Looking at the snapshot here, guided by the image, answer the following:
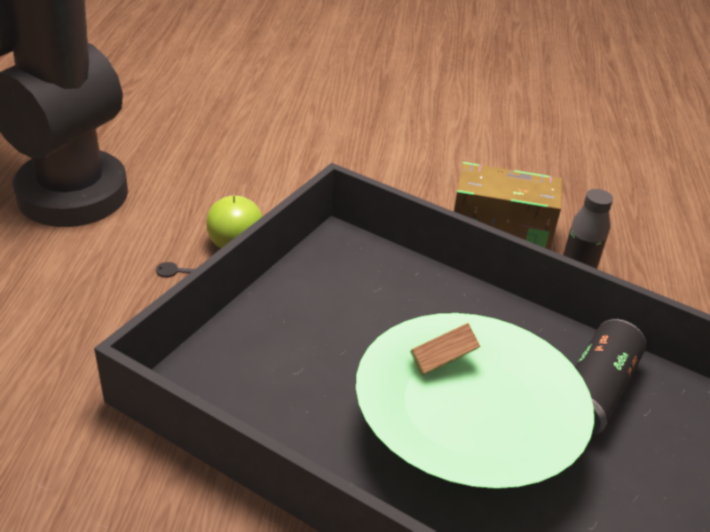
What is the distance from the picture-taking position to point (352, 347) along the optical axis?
910mm

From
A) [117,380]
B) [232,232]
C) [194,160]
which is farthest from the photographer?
[194,160]

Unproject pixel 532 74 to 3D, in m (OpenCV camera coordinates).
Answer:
(0.302, -0.328, 1.447)

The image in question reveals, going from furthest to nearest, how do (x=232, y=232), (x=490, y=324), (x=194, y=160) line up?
(x=194, y=160) → (x=232, y=232) → (x=490, y=324)

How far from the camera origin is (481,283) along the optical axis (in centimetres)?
100.5

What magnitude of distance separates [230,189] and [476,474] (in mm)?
561

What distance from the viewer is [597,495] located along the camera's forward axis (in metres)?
0.782

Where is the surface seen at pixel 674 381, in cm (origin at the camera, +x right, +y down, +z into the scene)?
(33.9, 12.3, 90.0)

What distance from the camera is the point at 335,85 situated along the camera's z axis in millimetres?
1370

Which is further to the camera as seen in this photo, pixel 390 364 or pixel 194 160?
pixel 194 160

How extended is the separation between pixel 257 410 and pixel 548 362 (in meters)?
0.291

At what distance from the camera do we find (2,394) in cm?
83.3

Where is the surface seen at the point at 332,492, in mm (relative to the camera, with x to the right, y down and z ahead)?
(-18, 185, 692)

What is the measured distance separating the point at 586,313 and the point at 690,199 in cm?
33.9

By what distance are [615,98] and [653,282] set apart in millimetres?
473

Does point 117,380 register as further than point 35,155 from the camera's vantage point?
No

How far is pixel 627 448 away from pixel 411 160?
539 mm

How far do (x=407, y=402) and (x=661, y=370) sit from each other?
30.3 cm

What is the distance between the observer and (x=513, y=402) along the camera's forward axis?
0.811 meters

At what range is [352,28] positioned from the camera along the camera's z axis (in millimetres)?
1542

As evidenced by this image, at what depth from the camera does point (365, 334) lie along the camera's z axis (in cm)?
92.5

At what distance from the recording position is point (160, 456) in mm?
788
